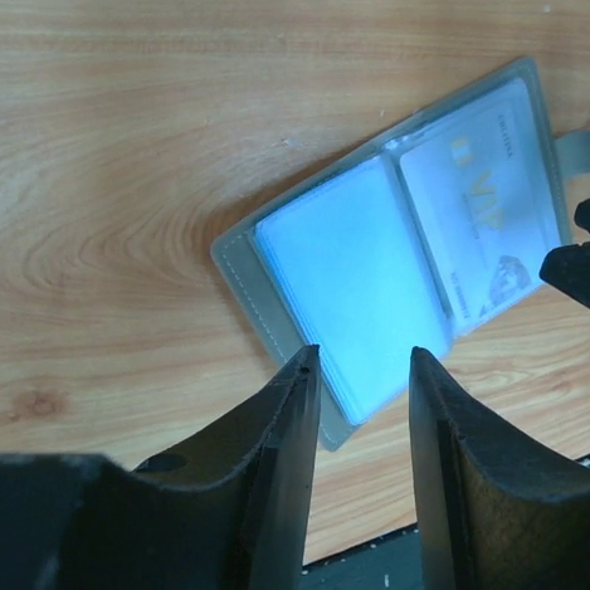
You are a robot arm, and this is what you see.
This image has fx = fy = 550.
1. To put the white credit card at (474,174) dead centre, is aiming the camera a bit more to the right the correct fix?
yes
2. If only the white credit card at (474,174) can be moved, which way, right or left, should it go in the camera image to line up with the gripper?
left
